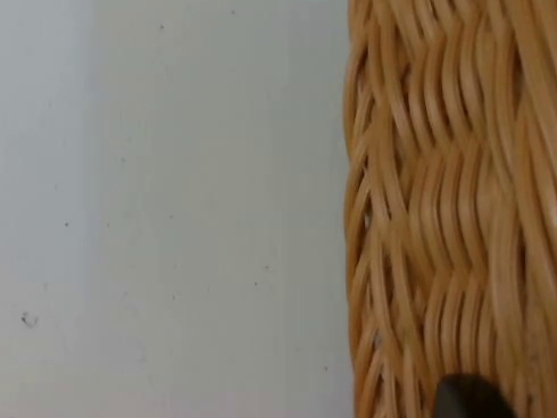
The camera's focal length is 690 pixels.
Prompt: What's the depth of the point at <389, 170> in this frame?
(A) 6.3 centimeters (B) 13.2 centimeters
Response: B

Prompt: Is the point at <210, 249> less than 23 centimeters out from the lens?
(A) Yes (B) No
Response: A

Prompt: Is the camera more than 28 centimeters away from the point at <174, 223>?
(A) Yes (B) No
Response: B

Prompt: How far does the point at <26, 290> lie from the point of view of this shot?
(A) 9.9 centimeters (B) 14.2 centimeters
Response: B

